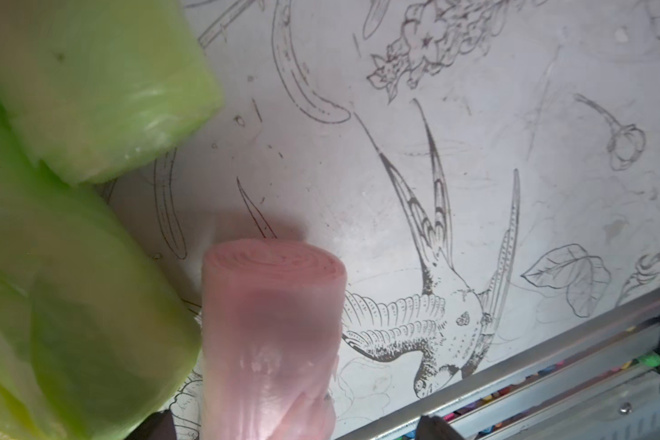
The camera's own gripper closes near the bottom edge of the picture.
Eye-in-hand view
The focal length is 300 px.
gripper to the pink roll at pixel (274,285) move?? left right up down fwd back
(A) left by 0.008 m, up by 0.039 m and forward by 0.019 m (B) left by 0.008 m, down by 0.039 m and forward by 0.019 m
A
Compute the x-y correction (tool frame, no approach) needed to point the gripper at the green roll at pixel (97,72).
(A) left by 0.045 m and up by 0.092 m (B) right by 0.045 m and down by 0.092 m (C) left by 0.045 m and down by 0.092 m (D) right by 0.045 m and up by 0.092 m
A
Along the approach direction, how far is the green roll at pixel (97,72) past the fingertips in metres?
0.015 m
